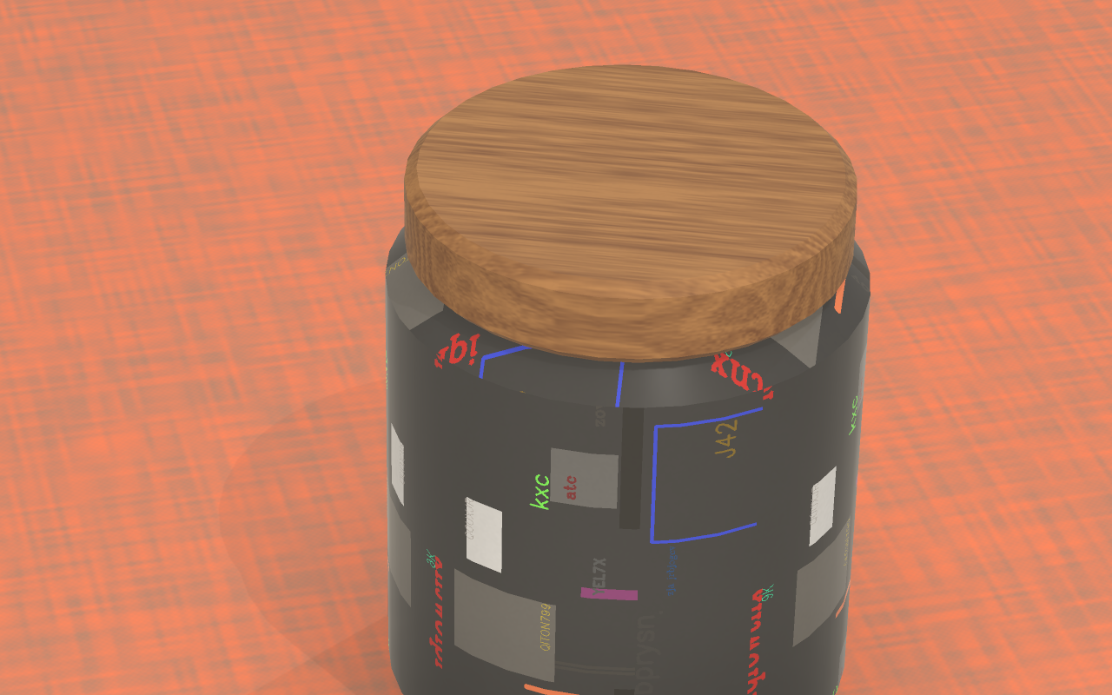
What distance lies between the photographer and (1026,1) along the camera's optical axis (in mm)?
905

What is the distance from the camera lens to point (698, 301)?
0.608 metres

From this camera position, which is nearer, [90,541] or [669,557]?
[669,557]

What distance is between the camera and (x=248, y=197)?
825mm

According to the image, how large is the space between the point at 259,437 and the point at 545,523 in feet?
0.442

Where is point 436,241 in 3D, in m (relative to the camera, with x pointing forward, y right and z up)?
(0.620, -0.019, 0.017)

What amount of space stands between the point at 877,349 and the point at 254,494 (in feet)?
0.429

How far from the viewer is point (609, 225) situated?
0.620 meters

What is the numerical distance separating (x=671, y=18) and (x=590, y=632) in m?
0.286

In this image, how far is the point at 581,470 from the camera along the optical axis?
62.0cm

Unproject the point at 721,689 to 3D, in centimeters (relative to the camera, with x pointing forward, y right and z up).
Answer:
(64.7, 2.7, -5.6)

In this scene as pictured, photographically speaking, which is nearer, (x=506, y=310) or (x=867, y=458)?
(x=506, y=310)

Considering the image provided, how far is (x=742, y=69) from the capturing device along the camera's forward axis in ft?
2.872

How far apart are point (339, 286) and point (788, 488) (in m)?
0.186

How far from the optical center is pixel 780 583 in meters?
0.643

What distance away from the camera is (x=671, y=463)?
0.619 meters

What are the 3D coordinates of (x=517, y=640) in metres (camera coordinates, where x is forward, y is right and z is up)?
(0.642, -0.006, -0.048)

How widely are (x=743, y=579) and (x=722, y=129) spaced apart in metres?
0.074

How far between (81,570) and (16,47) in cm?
20.0

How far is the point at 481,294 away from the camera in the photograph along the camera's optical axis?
615mm
